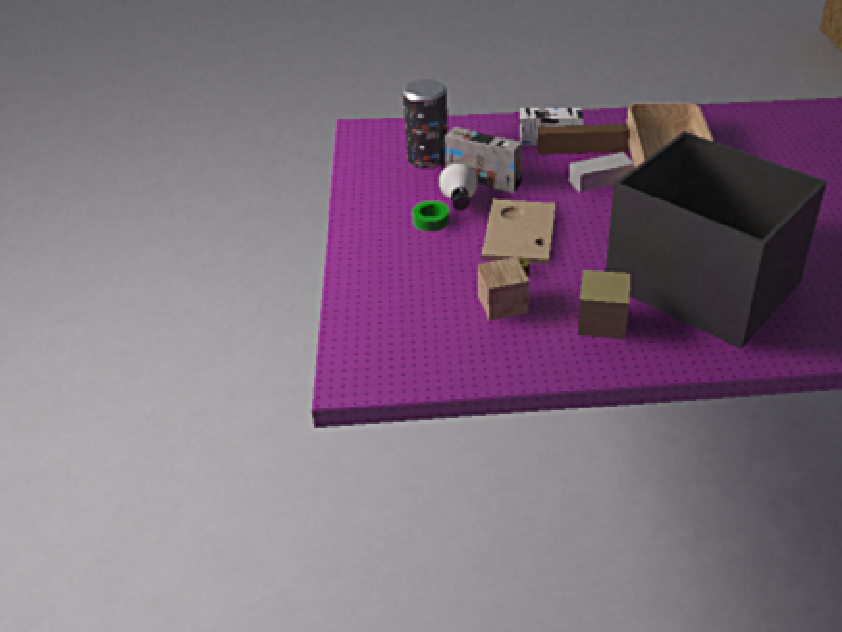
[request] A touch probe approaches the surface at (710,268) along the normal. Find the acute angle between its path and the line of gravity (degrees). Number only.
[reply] 90
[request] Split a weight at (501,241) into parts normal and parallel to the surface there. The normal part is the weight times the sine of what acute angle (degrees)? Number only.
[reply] 90
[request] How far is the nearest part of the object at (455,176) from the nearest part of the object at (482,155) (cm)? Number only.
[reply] 1.7
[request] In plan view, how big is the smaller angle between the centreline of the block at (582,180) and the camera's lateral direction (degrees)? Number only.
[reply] 18
